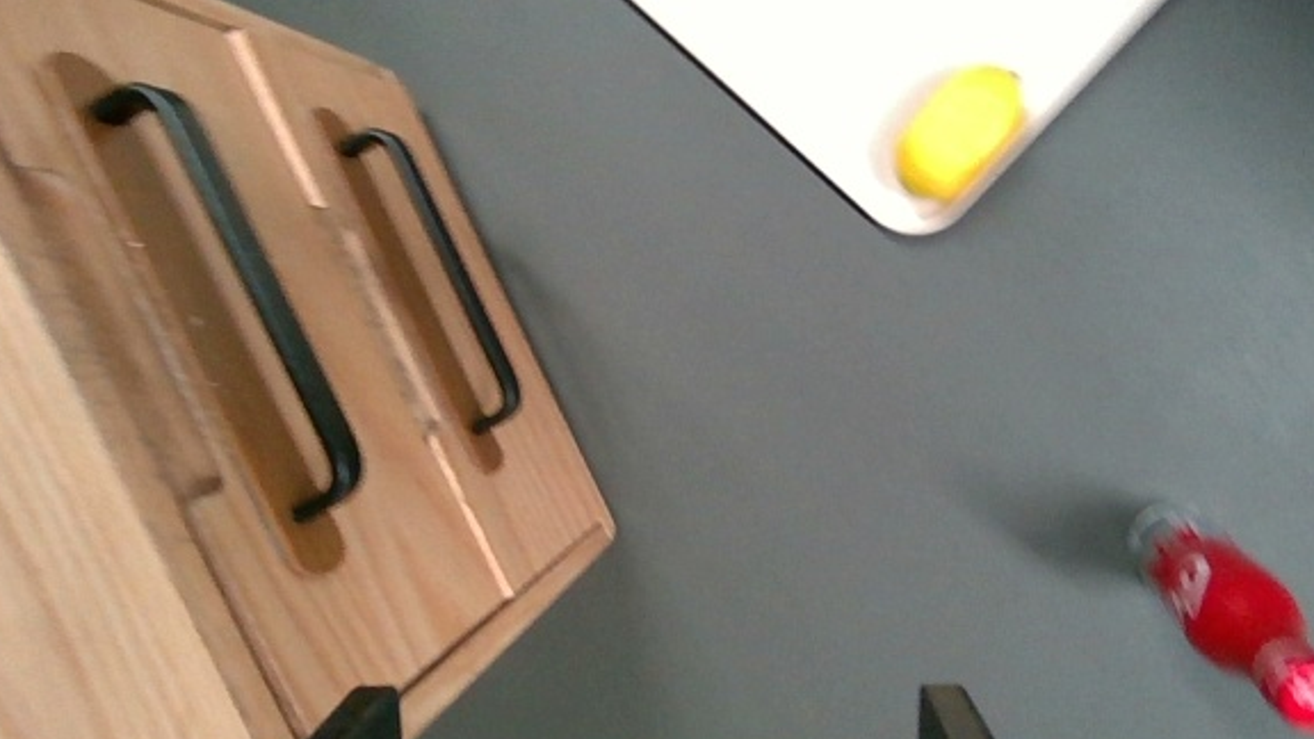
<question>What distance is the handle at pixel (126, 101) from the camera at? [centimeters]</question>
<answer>31.0 cm</answer>
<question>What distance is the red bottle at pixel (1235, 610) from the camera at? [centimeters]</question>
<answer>41.0 cm</answer>
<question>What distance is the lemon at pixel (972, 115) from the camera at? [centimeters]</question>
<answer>46.8 cm</answer>
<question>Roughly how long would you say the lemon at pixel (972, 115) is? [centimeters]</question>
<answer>8.0 cm</answer>
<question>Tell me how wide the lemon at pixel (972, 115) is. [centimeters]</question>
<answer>4.7 cm</answer>
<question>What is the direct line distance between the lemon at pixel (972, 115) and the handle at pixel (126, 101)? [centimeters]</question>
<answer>38.6 cm</answer>
